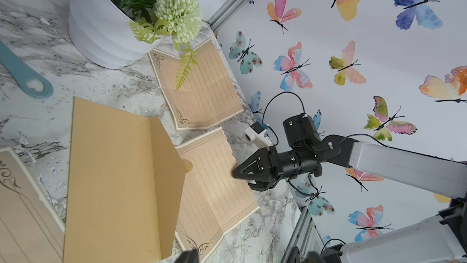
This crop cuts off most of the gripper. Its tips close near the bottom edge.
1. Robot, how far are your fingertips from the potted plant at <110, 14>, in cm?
31.9
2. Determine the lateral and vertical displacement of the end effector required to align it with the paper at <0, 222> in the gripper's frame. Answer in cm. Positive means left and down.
(23.2, 6.8)
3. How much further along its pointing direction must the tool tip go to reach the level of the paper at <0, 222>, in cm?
8.3
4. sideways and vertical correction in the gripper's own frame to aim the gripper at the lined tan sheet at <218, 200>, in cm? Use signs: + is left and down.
(5.7, 20.0)
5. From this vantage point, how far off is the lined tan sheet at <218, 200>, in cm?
41.6
